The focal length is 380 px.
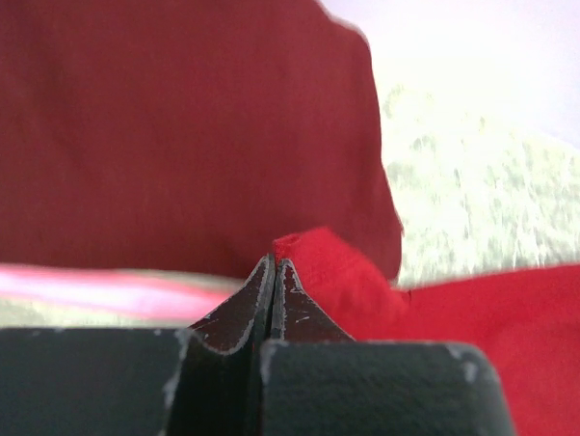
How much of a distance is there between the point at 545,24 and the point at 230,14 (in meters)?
0.296

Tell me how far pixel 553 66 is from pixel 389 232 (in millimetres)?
293

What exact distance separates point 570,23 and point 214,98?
13.31 inches

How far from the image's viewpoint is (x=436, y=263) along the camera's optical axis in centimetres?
37.7

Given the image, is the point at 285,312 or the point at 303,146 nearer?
the point at 285,312

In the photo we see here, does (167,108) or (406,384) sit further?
(167,108)

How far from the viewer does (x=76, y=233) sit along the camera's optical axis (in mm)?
186

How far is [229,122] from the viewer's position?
0.729 feet

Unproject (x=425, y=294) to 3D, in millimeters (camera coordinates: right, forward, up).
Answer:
(105, 290, -59)

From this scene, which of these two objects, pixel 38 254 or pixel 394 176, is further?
pixel 394 176

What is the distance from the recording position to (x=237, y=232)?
207 mm

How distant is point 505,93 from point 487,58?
0.206 feet

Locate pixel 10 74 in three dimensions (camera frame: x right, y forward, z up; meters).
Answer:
(-0.144, 0.193, 0.073)

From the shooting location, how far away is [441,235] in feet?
1.274

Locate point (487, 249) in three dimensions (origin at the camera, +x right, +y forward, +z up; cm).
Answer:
(21.4, 40.4, -3.4)

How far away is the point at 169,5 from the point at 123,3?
0.084ft

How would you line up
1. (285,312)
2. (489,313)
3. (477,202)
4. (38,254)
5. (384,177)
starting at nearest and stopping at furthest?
(285,312)
(38,254)
(384,177)
(489,313)
(477,202)

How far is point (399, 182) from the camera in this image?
38.7 centimetres

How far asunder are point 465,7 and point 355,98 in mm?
169

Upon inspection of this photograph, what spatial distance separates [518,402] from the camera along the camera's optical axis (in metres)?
0.303

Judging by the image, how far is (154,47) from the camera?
219 mm

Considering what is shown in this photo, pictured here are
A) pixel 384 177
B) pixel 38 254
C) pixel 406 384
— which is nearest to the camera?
pixel 406 384

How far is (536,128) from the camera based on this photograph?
0.475 meters
